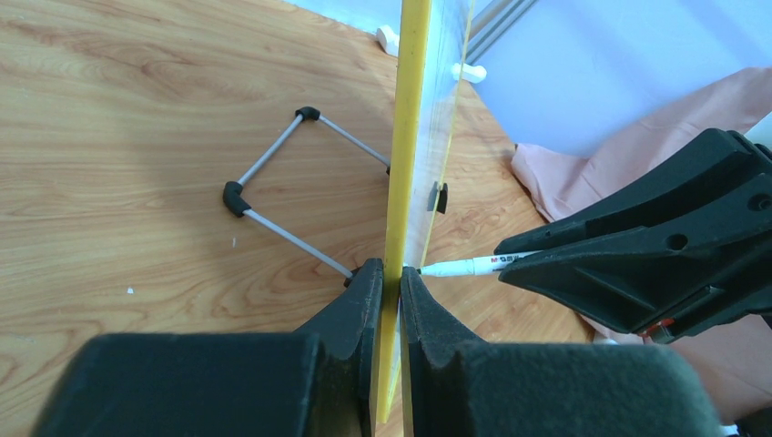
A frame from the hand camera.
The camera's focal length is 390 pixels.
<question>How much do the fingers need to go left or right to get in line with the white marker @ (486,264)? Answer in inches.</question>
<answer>My estimate is 2.0 inches right.</answer>
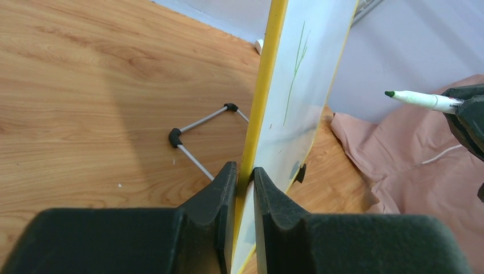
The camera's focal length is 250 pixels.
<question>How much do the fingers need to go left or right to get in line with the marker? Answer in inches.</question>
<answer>My estimate is 4.8 inches right.</answer>
